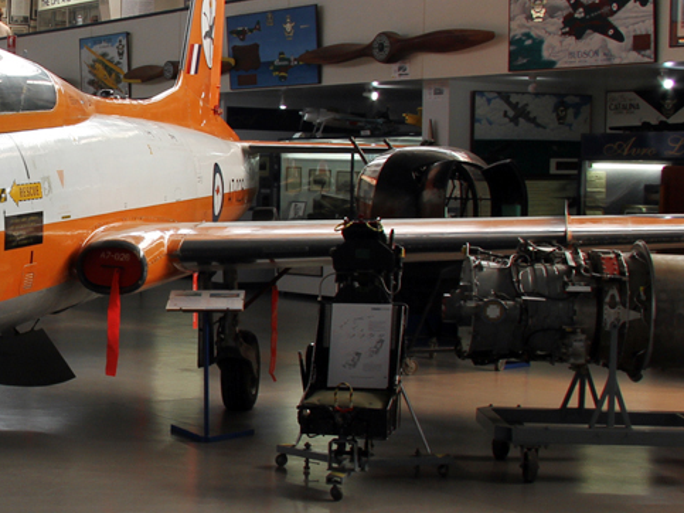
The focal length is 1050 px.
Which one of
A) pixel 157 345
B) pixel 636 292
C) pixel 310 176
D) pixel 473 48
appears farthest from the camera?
pixel 310 176

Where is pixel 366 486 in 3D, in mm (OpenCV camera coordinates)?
(115, 1314, 6212)

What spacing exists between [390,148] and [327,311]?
4.40 meters

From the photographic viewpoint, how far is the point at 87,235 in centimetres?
661

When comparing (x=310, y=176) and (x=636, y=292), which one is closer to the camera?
(x=636, y=292)

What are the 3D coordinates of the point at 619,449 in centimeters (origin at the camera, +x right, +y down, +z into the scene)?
(180, 128, 753)

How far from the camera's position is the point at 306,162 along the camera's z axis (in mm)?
16449

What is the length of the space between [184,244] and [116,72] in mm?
11526

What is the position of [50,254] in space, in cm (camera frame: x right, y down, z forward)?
(-177, -1, 621)

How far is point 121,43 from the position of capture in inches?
742

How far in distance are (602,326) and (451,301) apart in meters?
0.85

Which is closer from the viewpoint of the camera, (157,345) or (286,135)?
(157,345)

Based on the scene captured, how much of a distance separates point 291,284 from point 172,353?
5.80 metres

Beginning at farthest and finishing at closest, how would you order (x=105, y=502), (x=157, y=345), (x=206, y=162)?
(x=157, y=345)
(x=206, y=162)
(x=105, y=502)

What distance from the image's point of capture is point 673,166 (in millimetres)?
11783

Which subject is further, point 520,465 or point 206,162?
point 206,162

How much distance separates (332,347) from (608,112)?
10.4 metres

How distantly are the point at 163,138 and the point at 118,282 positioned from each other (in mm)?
2022

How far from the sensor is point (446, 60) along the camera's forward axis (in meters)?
13.9

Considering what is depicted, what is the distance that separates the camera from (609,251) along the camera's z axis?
22.0ft

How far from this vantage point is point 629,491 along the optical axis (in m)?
6.45

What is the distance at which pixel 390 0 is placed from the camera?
1462 centimetres

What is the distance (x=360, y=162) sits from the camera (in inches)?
614
